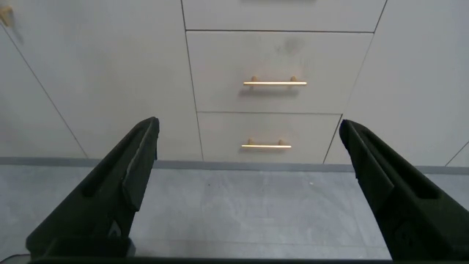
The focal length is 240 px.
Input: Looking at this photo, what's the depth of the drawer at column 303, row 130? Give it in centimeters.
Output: about 67.9 centimeters
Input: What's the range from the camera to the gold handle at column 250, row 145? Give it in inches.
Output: about 27.0 inches
